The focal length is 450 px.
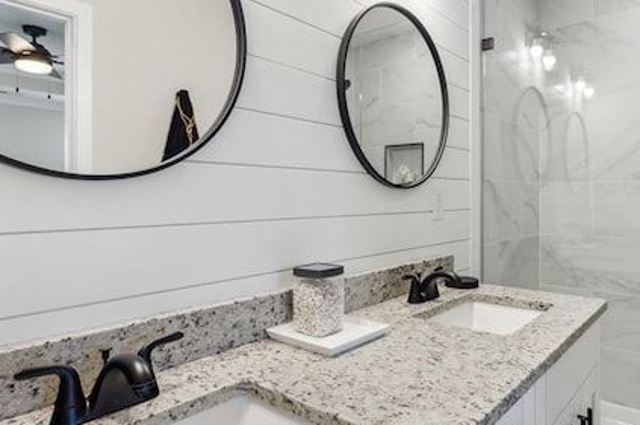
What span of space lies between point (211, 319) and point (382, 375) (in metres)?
0.37

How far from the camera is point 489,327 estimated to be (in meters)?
1.47

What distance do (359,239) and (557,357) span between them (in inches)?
24.8

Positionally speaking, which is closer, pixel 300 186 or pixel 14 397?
pixel 14 397

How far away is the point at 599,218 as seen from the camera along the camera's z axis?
7.33 ft

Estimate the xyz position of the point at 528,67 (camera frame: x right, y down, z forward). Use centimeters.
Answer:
(115, -80, 231)

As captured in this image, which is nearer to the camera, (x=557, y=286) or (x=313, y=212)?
(x=313, y=212)

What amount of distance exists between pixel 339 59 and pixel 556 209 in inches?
68.2

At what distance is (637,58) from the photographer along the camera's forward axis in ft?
6.88

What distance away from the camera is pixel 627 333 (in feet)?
7.11

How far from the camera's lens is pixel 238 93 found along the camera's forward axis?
1031mm

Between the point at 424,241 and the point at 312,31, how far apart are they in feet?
2.80

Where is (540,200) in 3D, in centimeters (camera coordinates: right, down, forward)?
(126, -7, 242)

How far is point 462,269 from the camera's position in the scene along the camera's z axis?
6.12 feet

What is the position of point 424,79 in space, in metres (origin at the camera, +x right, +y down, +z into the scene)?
(0.40, -0.51, 1.66)

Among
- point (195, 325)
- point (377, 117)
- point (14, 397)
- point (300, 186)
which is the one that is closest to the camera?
point (14, 397)

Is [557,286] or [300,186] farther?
[557,286]

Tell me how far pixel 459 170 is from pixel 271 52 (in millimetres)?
1049

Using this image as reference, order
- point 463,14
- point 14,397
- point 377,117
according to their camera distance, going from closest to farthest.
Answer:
point 14,397, point 377,117, point 463,14

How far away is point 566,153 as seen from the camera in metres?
2.33

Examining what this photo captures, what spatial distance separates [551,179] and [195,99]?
2.11 metres

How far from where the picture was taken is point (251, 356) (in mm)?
968

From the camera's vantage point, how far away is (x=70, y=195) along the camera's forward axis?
819mm
